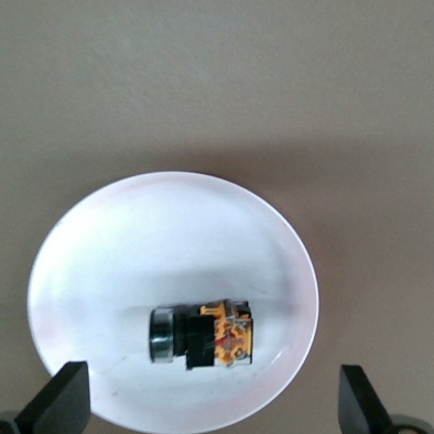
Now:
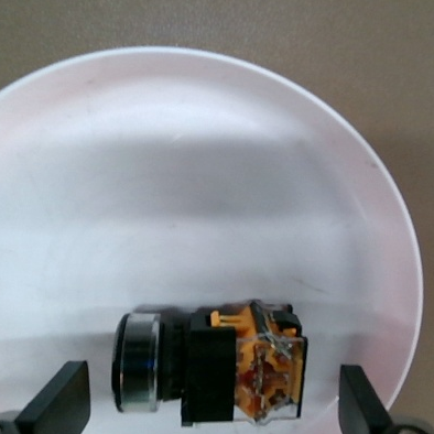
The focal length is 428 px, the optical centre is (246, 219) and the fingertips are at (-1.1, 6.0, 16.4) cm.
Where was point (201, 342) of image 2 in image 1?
[195, 323]
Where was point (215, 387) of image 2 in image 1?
[203, 349]
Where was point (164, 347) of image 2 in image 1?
[175, 326]
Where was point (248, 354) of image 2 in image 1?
[221, 328]
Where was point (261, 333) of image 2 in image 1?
[228, 316]
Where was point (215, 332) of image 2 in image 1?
[203, 317]
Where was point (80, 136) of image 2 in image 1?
[125, 212]
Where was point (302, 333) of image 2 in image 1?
[251, 316]
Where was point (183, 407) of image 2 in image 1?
[187, 360]
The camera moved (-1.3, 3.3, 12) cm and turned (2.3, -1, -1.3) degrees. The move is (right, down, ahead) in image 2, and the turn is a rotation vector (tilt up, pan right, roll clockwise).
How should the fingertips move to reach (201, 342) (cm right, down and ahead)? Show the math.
Match in image 1: (195, 323)
Lens distortion: small
Without the rotation = (195, 323) rotated by (-2.3, 1, 1.3) degrees = (200, 340)
Parallax in y = 340 − 342 = -2 px, too small to triangulate
Depth by eye ≈ 14.4 cm
Right of the camera = (x − centre x) × depth / focal length = (201 − 246) × 14.4 / 428 = -1.5 cm
Down from the camera = (y − centre y) × depth / focal length = (342 − 219) × 14.4 / 428 = 4.1 cm
From the fingertips = (right, down, depth) − fingertips = (-1.5, 4.1, 14.4) − (-1.1, 6.0, 16.4) = (-0.4, -1.9, -2.0) cm
Would the fingertips close on that exact spot? no
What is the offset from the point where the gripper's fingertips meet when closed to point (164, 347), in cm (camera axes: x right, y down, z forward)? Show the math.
Match in image 1: (175, 326)
Lens distortion: small, but there's too little parallax to triangulate reliably
Depth by eye ≈ 14.9 cm
Right of the camera = (x − centre x) × depth / focal length = (164 − 246) × 14.9 / 428 = -2.9 cm
Down from the camera = (y − centre y) × depth / focal length = (347 − 219) × 14.9 / 428 = 4.5 cm
From the fingertips = (right, down, depth) − fingertips = (-2.9, 4.5, 14.9) − (-1.1, 6.0, 16.4) = (-1.8, -1.5, -1.5) cm
Would the fingertips close on that exact spot? maybe
